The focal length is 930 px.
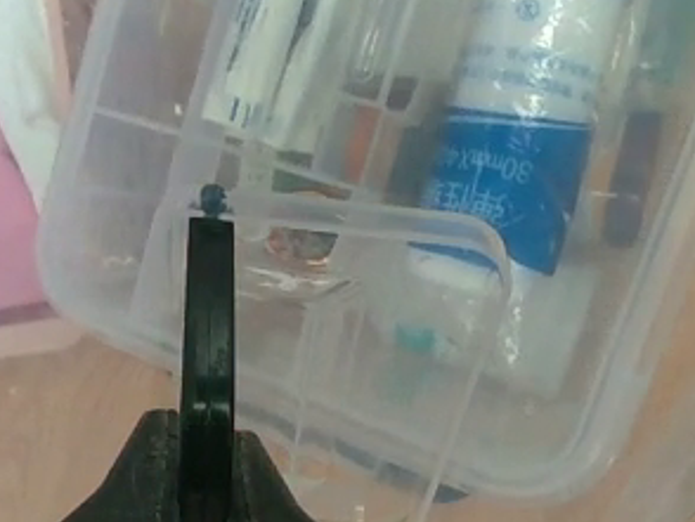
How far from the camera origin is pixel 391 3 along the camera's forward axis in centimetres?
22.4

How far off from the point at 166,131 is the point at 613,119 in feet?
0.355

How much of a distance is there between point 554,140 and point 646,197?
0.077ft

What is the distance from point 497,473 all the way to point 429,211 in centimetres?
6.4

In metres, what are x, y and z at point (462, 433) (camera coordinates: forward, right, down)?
(0.224, 0.027, 0.041)

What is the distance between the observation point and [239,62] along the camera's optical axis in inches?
9.21

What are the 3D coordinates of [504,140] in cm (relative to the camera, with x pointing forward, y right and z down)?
(21.4, 3.4, -2.6)

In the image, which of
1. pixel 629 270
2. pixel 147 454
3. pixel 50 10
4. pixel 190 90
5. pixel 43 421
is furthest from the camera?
pixel 43 421

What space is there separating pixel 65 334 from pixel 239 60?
4.71 inches

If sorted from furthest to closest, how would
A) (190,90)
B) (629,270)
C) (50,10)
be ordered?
(50,10)
(190,90)
(629,270)

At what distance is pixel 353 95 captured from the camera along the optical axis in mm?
227

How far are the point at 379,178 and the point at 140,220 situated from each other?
0.066 metres

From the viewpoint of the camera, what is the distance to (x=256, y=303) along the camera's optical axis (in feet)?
0.766

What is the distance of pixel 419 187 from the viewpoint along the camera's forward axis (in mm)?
223

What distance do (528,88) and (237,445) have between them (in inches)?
4.80

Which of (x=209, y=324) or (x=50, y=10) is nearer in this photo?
(x=209, y=324)

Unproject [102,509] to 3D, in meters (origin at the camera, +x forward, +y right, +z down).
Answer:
(0.097, -0.027, 0.027)

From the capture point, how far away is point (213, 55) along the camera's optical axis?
237 mm

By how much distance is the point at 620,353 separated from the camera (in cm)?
21.5

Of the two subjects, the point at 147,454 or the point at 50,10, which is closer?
the point at 147,454

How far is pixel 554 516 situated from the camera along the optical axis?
344mm

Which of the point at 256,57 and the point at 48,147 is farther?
the point at 48,147

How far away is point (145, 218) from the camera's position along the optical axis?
24.5 centimetres
